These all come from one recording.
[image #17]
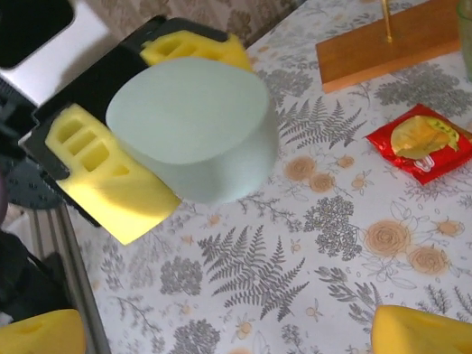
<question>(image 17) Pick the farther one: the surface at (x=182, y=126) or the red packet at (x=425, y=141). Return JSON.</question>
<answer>{"value": "red packet at (x=425, y=141)"}</answer>
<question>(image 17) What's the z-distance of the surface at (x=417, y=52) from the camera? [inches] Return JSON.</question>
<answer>{"value_in": 19.1}</answer>
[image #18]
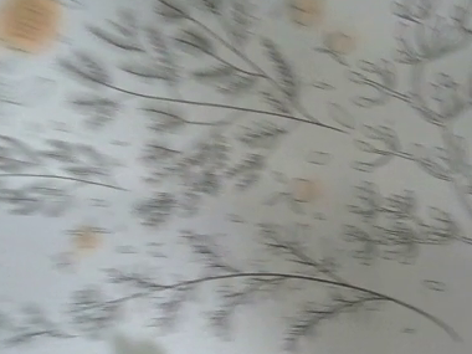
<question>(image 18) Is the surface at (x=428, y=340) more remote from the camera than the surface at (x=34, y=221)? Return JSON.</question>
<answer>{"value": false}</answer>
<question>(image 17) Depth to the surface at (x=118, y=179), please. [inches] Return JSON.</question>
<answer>{"value_in": 4.2}</answer>
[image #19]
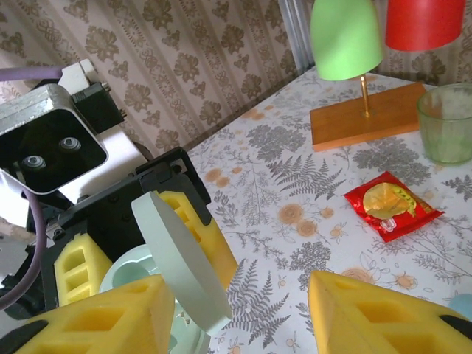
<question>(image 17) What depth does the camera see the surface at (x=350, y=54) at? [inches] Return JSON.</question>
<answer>{"value_in": 21.4}</answer>
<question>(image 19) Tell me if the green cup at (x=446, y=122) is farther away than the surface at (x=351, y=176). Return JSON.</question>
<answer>{"value": false}</answer>
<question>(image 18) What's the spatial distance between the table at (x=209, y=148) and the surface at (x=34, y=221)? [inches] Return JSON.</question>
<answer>{"value_in": 3.6}</answer>
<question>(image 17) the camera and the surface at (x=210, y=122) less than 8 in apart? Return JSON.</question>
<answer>{"value": true}</answer>
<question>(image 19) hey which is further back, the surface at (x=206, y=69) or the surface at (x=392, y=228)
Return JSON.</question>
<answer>{"value": "surface at (x=206, y=69)"}</answer>
